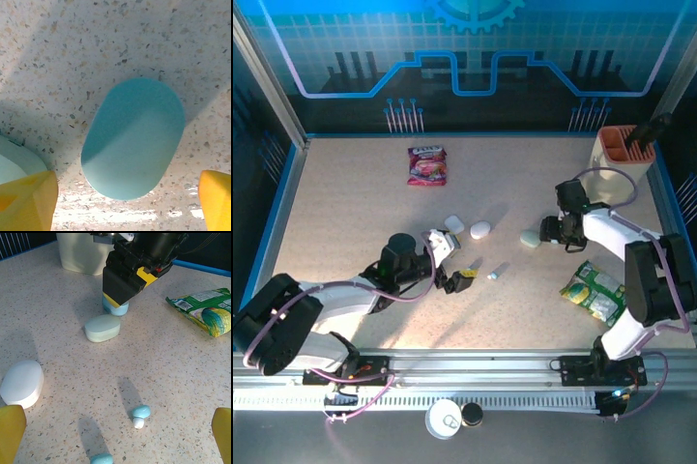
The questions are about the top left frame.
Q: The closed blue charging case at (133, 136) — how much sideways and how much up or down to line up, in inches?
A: right by 0.1 inches and up by 0.7 inches
